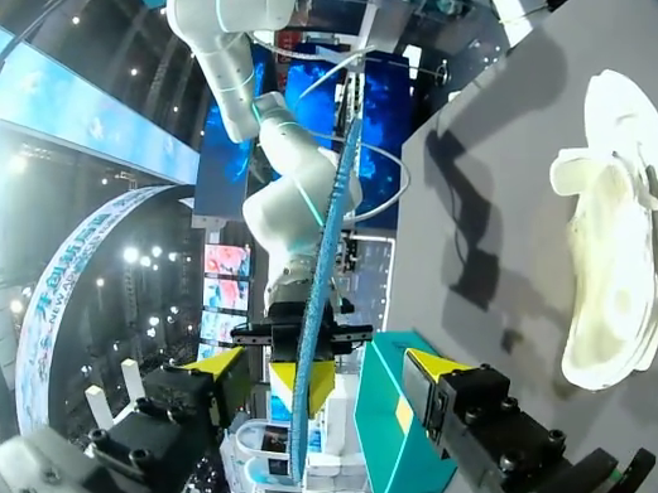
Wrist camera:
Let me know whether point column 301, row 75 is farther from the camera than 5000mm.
no
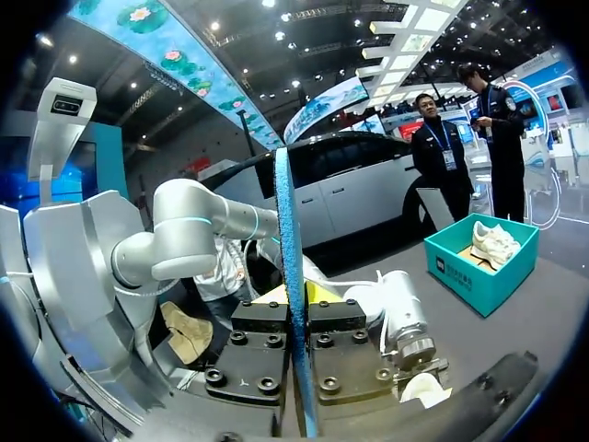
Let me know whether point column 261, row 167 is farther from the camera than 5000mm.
no
